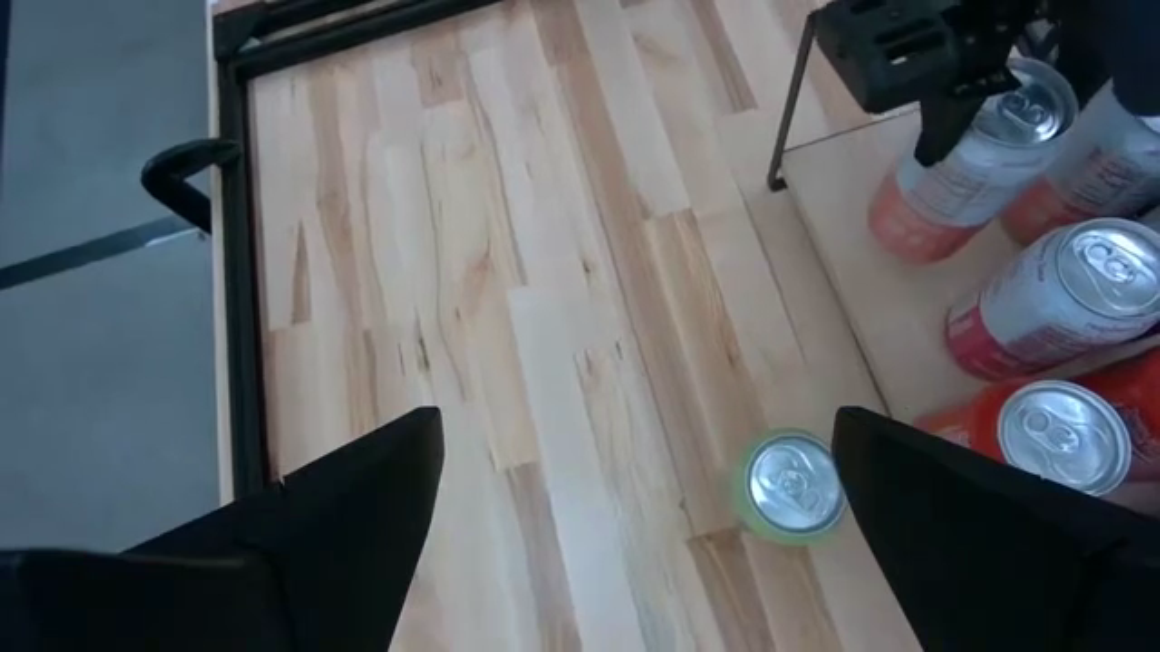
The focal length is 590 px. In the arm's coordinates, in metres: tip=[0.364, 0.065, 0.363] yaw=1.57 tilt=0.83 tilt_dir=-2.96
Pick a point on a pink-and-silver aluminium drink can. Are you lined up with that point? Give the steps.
Pink-and-silver aluminium drink can: pixel (1101, 178)
Where the gripper would land, going straight down: (698, 573)
Error right in the image: about 0.252 m
Error up in the image: about 0.197 m
Image right, in the arm's axes = (cos(yaw), sin(yaw)) = (cos(1.57), sin(1.57)) = (0.001, 1.000)
Image up, in the arm's axes = (-sin(yaw), cos(yaw)) = (-1.000, 0.001)
Move = error right * image right + error up * image up = 0.252 * (0.001, 1.000) + 0.197 * (-1.000, 0.001) = (-0.197, 0.252) m
Goal = tip + move = (0.364, 0.065) + (-0.197, 0.252) = (0.167, 0.317) m
Length of the move = sqrt((-0.197)^2 + 0.252^2) = 0.320 m
Lined up (within 0.02 m)? 0.320 >= 0.02, so no
